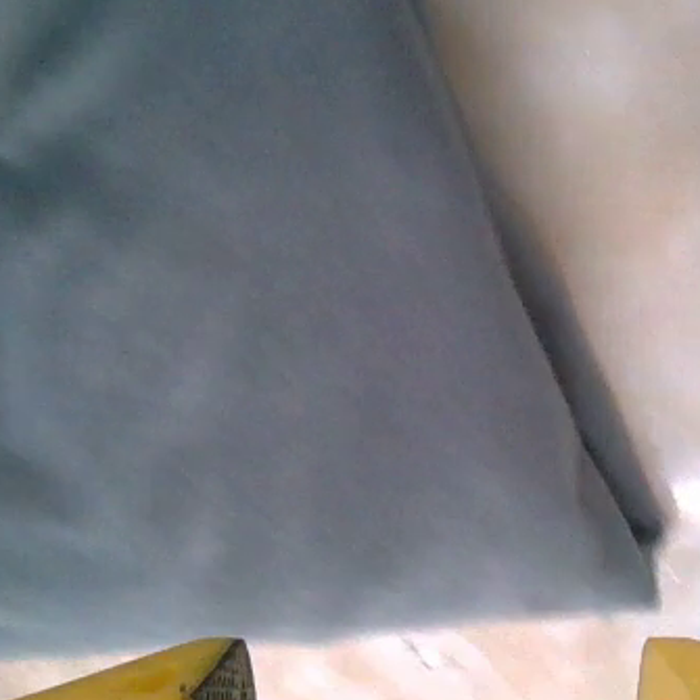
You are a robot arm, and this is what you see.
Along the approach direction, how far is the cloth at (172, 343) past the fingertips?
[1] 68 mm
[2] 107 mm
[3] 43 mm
2
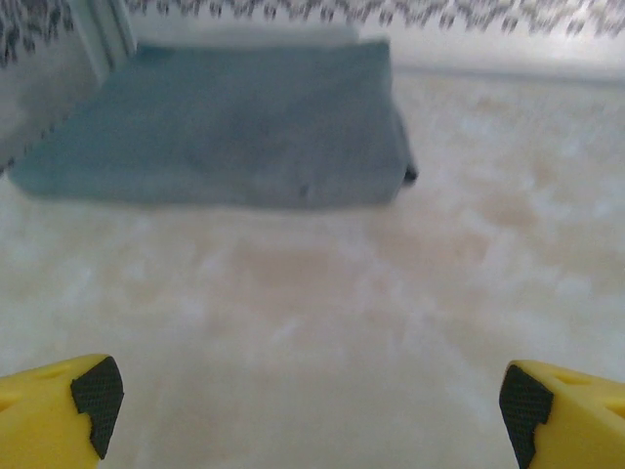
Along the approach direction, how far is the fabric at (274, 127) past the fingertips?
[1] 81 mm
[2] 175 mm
2
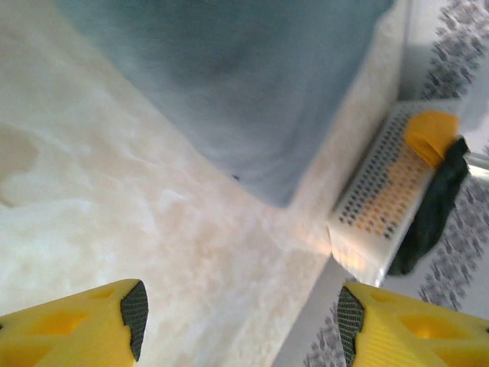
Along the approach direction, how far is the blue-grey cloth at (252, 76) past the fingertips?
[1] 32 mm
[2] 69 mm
2
